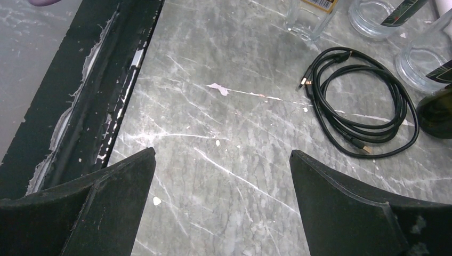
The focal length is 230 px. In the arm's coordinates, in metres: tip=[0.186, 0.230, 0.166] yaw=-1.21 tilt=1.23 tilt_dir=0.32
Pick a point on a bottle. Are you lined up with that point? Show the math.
Bottle: pixel (434, 110)
Where the gripper would land if it went straight down: (212, 184)
Offset right in the picture: about 0.321 m
Offset up in the picture: about 0.106 m
Picture right, in the arm's axes = (cos(yaw), sin(yaw)) = (cos(-1.21), sin(-1.21)) = (0.353, -0.936)
Picture up, in the arm's axes = (-sin(yaw), cos(yaw)) = (0.936, 0.353)
Move = offset right * picture right + offset up * picture up = 0.321 * (0.353, -0.936) + 0.106 * (0.936, 0.353) = (0.213, -0.263) m
Target = tip + move = (0.186, 0.230) + (0.213, -0.263) = (0.399, -0.033) m
Distance to move = sqrt(0.213^2 + (-0.263)^2) = 0.338 m
Lined up (within 0.02 m)? 0.338 >= 0.02, so no
